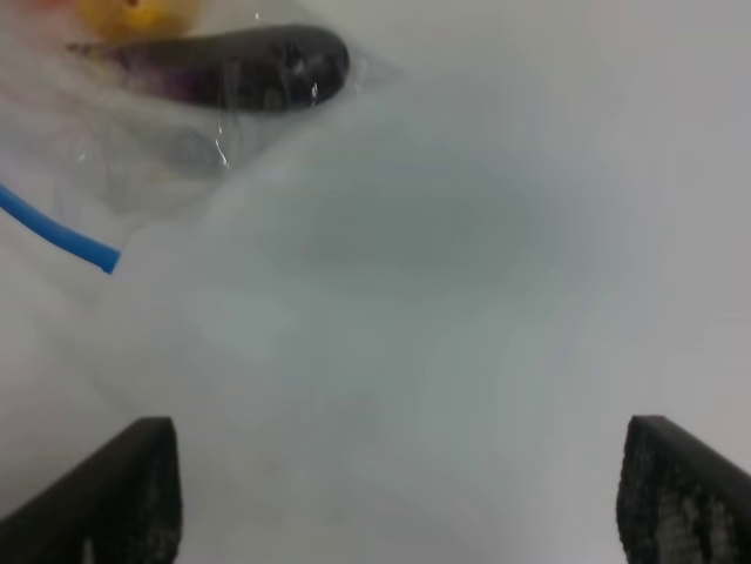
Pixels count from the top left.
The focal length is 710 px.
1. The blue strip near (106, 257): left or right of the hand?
Left.
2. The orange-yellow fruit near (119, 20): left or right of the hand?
Left.
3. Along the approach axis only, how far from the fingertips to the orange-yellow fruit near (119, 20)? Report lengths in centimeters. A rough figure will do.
Approx. 39 centimeters.
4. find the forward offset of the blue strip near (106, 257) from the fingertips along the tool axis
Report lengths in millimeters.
Approx. 185 millimeters.
